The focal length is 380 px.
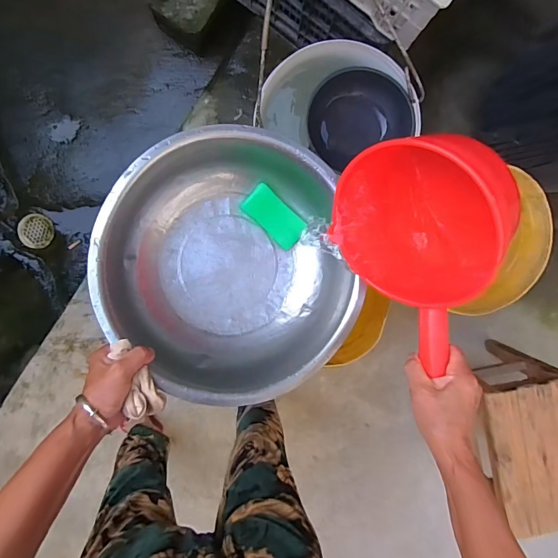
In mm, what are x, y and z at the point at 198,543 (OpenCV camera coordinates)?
(-106, 340, 538)

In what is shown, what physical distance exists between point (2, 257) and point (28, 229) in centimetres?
12.7

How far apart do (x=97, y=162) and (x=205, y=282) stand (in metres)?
0.869

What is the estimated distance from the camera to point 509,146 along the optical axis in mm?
874

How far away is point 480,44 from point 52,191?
1.417 metres

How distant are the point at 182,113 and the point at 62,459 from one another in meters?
1.084

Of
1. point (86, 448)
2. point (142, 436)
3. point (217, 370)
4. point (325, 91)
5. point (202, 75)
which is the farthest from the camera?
point (202, 75)

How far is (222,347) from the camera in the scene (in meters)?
0.584

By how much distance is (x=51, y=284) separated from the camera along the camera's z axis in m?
1.288

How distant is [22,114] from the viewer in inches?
44.78

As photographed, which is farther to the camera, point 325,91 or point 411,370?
point 325,91

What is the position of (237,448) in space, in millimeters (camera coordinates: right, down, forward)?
(-74, 287, 694)

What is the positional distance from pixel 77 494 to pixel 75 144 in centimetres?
107.6

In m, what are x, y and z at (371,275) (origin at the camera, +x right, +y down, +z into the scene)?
(0.114, -0.008, 0.475)

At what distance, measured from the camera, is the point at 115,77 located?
112.6 cm

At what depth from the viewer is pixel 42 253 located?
4.095 feet

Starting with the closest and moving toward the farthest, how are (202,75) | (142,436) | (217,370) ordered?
(217,370), (142,436), (202,75)

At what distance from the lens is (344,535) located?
124.4cm

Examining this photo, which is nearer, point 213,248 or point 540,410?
point 213,248

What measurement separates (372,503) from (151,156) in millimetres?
1193

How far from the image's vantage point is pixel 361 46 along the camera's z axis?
25.05 inches

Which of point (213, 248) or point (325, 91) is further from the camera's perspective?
point (325, 91)

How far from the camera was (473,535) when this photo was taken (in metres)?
0.386
